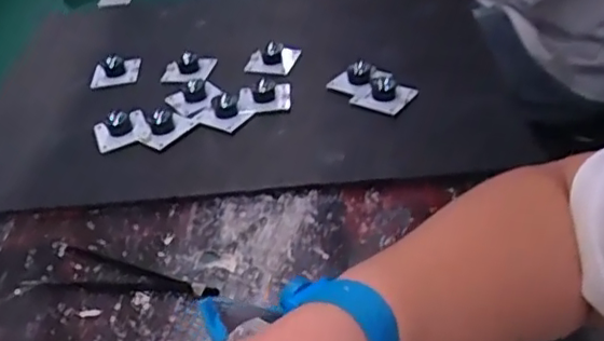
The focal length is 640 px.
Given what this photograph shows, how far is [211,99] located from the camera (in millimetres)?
556

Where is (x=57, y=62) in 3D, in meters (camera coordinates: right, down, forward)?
(-0.259, -0.115, 0.681)

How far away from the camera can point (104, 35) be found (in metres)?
0.70

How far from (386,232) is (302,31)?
447mm

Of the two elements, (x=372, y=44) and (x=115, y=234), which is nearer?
(x=115, y=234)

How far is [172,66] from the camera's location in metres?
0.62

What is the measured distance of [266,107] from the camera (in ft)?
1.82

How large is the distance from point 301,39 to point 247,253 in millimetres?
461

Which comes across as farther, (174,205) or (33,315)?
(174,205)

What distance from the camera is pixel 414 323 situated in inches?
11.68

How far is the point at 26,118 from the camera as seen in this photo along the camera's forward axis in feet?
2.06

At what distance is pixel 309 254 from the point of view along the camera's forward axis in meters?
0.43

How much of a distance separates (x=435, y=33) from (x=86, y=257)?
1.683 feet

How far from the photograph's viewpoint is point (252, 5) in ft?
2.62

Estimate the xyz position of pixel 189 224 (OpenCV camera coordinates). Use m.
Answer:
(-0.081, 0.039, 0.462)

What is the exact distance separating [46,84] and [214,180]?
27.9 centimetres

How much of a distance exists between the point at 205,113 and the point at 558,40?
22.81 inches

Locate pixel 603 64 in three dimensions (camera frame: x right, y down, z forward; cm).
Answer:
(42.6, -15.0, 91.0)

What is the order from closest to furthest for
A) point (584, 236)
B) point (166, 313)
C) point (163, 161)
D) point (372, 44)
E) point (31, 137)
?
point (584, 236) → point (166, 313) → point (163, 161) → point (31, 137) → point (372, 44)

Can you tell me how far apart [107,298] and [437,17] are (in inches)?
20.17

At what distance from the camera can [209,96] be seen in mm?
569

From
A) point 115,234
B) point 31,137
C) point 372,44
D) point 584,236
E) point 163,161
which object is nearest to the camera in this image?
point 584,236

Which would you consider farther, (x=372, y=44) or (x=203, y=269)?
(x=372, y=44)
